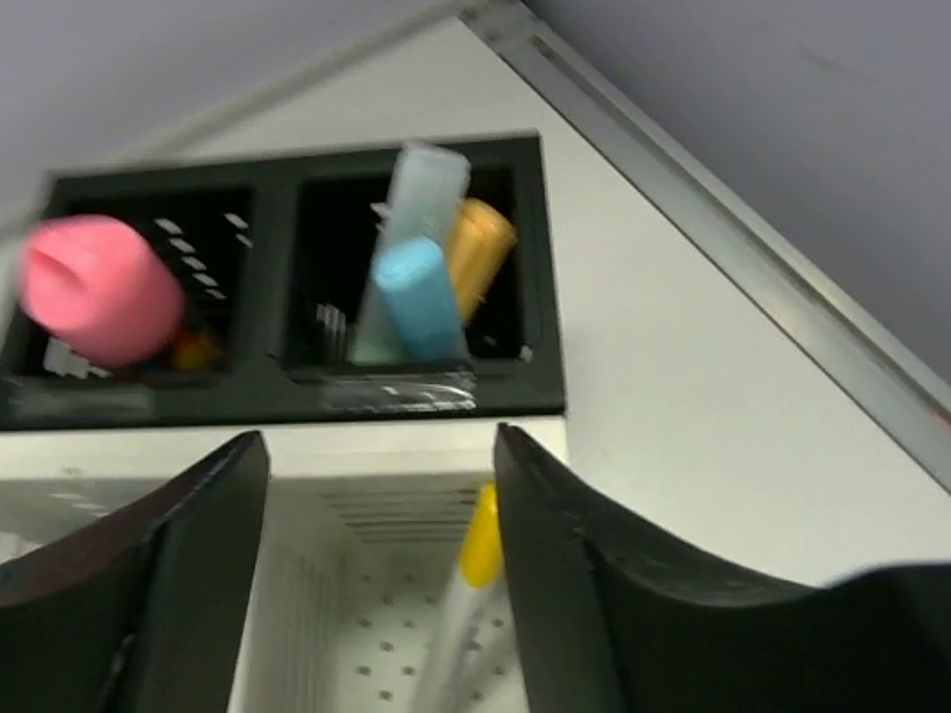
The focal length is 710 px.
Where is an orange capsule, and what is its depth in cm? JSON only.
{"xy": [477, 252], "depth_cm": 24.6}
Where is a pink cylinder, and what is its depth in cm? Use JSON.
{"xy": [99, 288], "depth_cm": 21.4}
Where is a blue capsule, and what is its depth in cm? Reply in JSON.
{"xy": [416, 297], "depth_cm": 21.8}
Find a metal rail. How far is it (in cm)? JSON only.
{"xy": [725, 261], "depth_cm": 37.9}
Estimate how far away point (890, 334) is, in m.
0.344
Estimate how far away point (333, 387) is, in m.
0.212
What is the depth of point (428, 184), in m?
0.233
